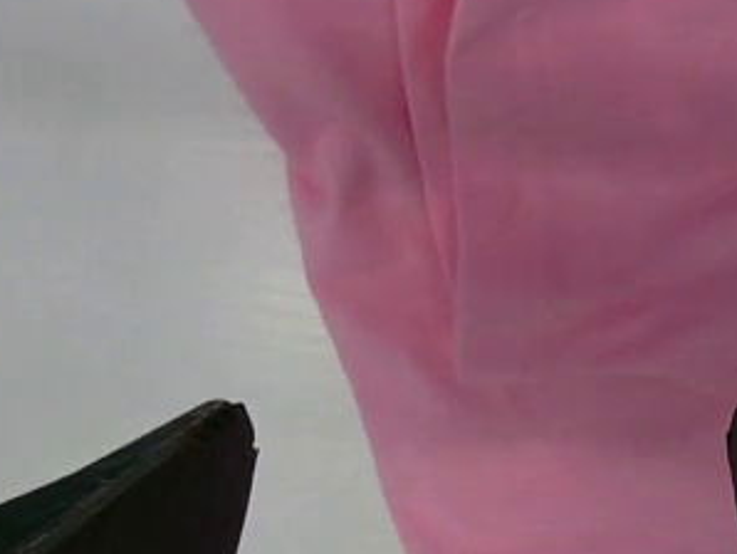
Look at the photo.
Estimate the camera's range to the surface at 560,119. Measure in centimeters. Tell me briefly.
Approximately 20.8 centimeters.
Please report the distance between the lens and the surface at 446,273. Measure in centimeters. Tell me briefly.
Maybe 22.9 centimeters.
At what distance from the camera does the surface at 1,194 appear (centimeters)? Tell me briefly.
Maybe 25.6 centimeters.
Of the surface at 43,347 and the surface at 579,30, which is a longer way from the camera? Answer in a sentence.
I think the surface at 43,347.
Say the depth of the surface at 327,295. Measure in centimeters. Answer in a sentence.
The camera is 23.9 centimeters from the surface at 327,295.
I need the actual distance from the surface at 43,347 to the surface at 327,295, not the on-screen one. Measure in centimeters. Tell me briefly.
Roughly 8.1 centimeters in a straight line.
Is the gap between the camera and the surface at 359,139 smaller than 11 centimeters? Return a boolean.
False
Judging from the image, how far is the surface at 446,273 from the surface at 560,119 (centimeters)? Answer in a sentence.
They're about 4.6 centimeters apart.
